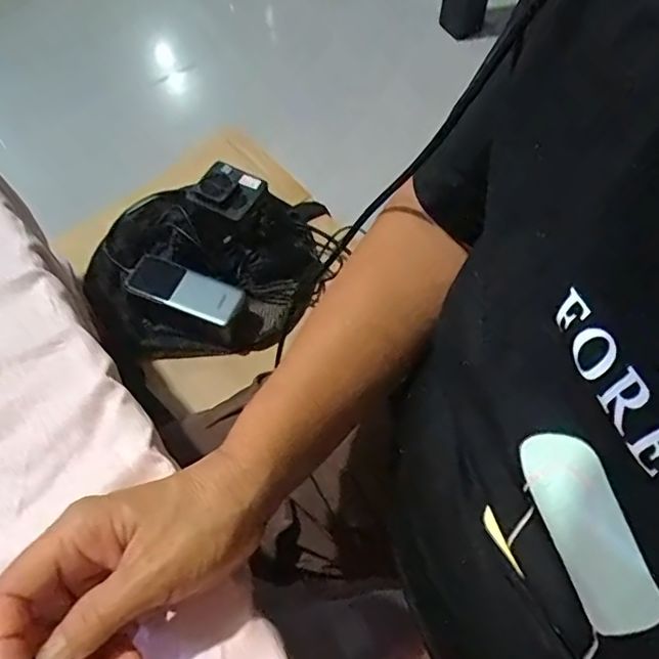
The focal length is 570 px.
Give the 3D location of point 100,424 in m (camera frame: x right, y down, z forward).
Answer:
(-0.140, 0.058, 0.348)

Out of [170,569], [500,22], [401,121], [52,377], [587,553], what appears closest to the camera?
[587,553]

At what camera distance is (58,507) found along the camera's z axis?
329 millimetres

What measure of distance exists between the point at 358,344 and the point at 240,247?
371 millimetres

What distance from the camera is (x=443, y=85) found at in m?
1.837

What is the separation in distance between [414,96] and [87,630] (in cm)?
182.5

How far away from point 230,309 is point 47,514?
1.047 ft

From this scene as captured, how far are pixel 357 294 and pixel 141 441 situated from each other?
161 mm

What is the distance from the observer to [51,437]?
346mm

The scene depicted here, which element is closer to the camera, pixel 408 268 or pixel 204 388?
pixel 408 268

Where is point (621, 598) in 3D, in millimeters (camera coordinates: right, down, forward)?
(109, 100, 212)

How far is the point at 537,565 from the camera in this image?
0.255 meters

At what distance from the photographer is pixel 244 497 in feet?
0.929

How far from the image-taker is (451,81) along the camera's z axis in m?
1.847

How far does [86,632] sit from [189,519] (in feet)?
0.206

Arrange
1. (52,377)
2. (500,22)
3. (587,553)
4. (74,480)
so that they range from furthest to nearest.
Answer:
1. (500,22)
2. (52,377)
3. (74,480)
4. (587,553)

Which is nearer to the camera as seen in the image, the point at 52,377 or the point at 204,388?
the point at 52,377

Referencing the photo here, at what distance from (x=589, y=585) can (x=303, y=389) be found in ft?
0.538

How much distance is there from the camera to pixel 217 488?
28.1 centimetres

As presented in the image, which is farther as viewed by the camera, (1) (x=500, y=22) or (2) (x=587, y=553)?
(1) (x=500, y=22)

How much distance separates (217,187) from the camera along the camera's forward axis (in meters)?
0.675

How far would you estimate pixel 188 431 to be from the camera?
19.67 inches

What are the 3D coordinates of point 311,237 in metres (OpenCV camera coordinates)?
(-0.022, -0.112, 0.698)
